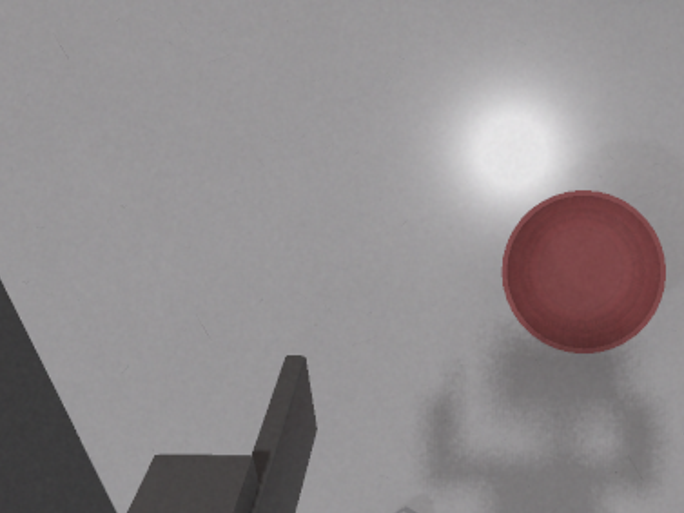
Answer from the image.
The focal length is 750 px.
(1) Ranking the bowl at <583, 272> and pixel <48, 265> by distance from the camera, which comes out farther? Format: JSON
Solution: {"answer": "pixel <48, 265>"}
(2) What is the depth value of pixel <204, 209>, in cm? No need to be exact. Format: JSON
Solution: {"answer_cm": 49}
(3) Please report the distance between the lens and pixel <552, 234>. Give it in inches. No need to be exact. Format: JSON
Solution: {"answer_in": 17}
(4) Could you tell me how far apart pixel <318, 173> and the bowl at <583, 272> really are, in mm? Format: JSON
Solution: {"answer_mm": 173}
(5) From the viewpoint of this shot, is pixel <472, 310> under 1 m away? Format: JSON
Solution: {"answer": true}
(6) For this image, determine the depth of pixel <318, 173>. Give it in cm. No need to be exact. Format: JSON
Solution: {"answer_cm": 47}
